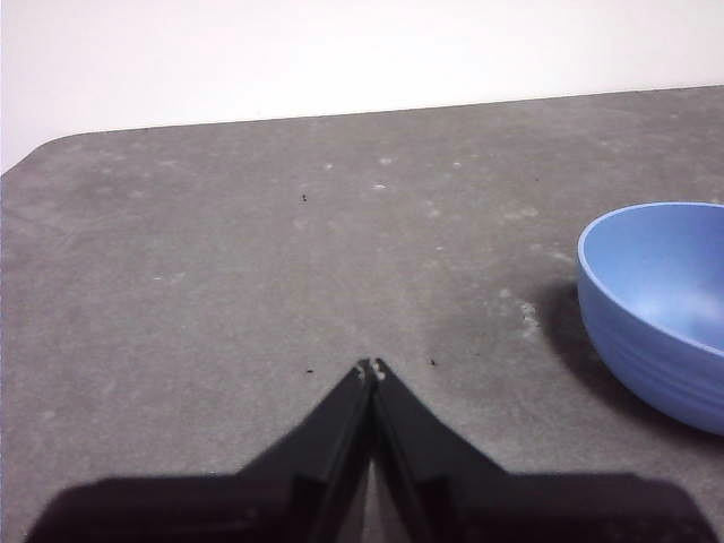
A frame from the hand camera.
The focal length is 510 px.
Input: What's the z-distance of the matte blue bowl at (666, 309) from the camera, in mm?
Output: 317mm
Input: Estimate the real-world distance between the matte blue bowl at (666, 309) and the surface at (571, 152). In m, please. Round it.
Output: 0.33m
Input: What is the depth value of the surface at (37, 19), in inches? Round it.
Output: 26in
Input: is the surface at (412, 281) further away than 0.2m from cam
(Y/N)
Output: Y
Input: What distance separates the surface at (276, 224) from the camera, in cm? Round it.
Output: 47cm
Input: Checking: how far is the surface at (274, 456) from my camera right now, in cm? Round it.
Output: 8cm
